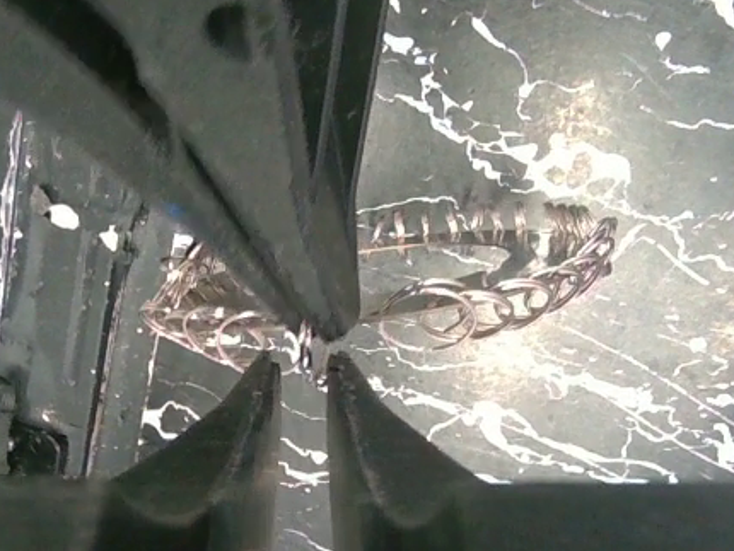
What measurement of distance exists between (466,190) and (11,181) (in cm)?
24.1

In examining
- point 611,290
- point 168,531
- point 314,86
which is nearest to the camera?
point 168,531

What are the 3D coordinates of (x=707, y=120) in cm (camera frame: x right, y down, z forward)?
(14.5, -6.6, 29.7)

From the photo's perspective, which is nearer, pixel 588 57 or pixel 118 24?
pixel 118 24

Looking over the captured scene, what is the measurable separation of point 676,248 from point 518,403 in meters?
0.103

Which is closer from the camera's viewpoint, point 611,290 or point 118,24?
point 118,24

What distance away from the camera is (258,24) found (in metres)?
0.075

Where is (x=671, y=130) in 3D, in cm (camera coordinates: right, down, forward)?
(13.1, -6.3, 30.0)

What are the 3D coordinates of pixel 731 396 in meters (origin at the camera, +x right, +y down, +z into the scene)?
(0.169, 0.056, 0.323)

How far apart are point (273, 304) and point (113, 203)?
0.250 meters

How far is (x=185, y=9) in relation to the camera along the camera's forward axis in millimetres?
70

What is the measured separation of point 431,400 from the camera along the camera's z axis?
13.53 inches

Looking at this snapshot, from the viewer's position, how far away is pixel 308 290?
0.406 ft

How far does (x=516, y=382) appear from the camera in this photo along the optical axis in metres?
0.336

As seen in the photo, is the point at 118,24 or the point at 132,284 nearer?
the point at 118,24

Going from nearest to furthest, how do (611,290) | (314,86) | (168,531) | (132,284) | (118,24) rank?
(168,531) < (118,24) < (314,86) < (611,290) < (132,284)

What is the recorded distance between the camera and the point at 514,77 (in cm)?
30.3

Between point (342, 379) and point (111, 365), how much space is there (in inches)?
11.32

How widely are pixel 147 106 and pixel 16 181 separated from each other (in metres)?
0.301

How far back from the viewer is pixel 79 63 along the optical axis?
0.258ft

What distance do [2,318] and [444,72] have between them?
0.278 metres

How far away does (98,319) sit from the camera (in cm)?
36.5

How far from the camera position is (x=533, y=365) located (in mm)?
333
